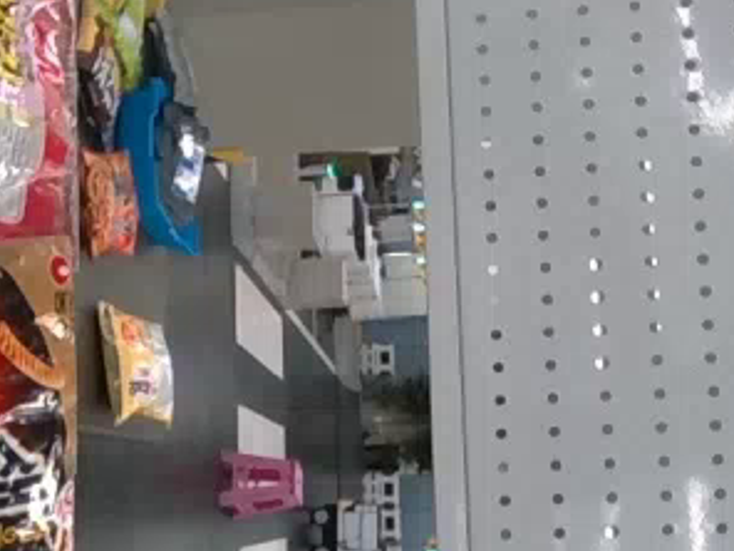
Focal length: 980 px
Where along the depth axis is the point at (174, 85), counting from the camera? I'd estimate 179.7 centimetres.
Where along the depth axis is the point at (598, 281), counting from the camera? I'd estimate 49.6 centimetres.
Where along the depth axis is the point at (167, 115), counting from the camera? I'd estimate 174.8 centimetres.
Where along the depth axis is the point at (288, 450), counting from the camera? I'd estimate 786.3 centimetres.
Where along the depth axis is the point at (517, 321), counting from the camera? I'd estimate 49.1 centimetres.
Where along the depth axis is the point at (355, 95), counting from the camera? I'd estimate 225.0 centimetres.
